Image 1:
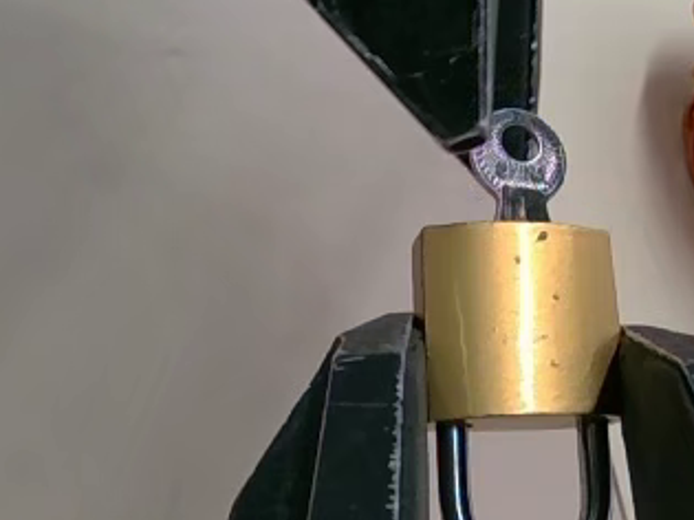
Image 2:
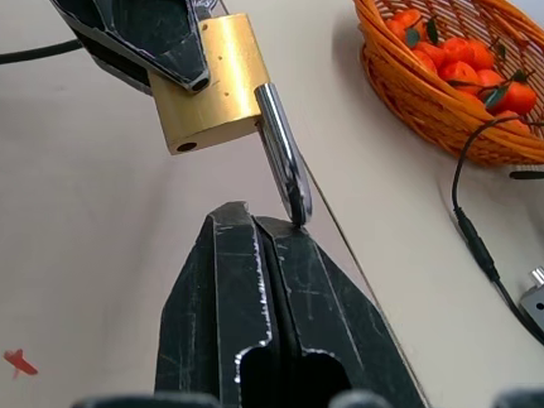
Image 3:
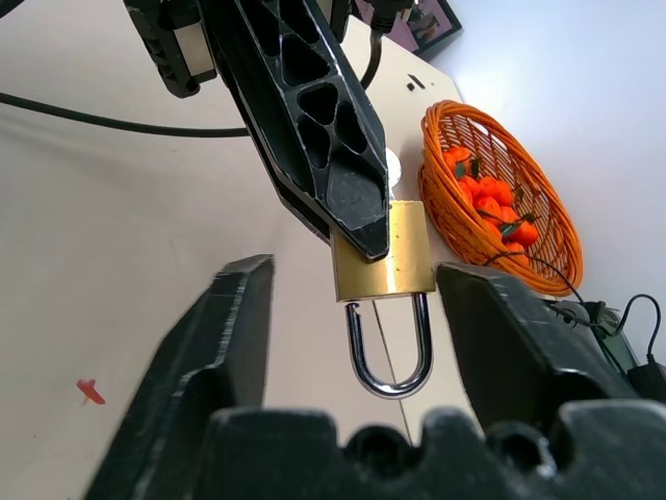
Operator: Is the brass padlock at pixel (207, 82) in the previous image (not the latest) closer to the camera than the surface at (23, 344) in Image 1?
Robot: yes
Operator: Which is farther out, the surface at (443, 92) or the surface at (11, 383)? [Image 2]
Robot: surface at (443, 92)
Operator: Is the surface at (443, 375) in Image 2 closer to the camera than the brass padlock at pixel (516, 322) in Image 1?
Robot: no
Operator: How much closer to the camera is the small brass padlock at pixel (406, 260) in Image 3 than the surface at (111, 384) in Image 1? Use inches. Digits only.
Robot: 5.4
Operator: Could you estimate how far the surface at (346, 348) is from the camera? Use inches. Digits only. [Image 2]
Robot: 2.5
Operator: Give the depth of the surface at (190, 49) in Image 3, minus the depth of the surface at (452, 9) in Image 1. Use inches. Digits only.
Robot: 0.9
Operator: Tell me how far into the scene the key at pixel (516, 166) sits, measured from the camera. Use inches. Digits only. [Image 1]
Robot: 4.4
